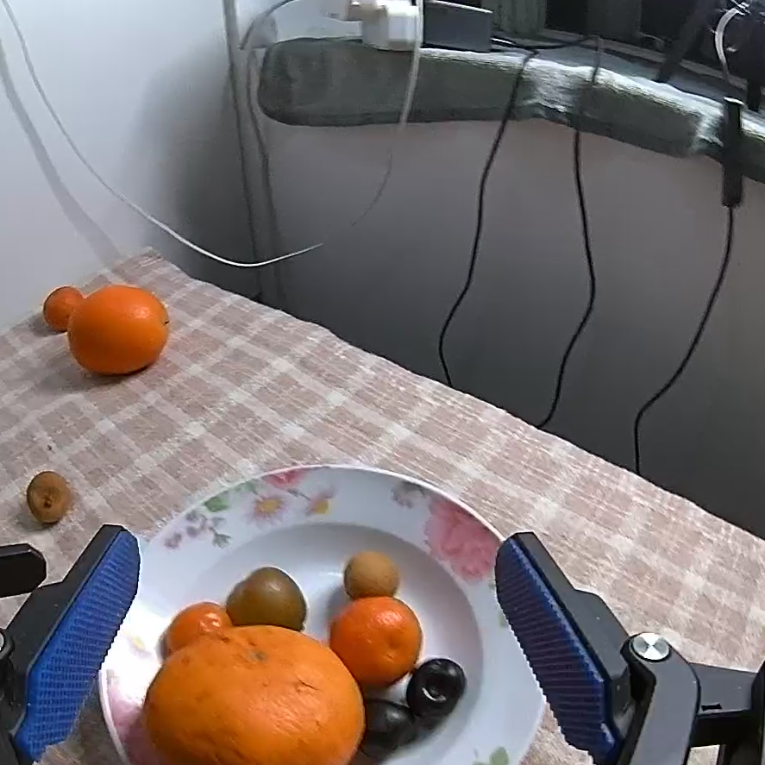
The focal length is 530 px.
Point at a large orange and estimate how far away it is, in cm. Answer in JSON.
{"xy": [254, 716], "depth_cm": 13.4}
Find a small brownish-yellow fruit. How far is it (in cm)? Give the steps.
Position in the image: (369, 575)
Edges: (344, 575), (399, 572)
Span in pixels = √((399 - 344)² + (575 - 572)²) = 55 px
Physical span ≈ 2.3 cm
Distance = focal length × physical span / span in pixels = 530 × 2.3 / 55 = 22.2 cm
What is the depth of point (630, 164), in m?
0.288
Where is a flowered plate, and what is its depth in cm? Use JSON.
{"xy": [302, 521], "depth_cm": 24.5}
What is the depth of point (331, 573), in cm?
23.7
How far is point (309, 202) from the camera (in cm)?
54.0
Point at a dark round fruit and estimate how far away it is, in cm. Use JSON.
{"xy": [436, 685], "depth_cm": 17.3}
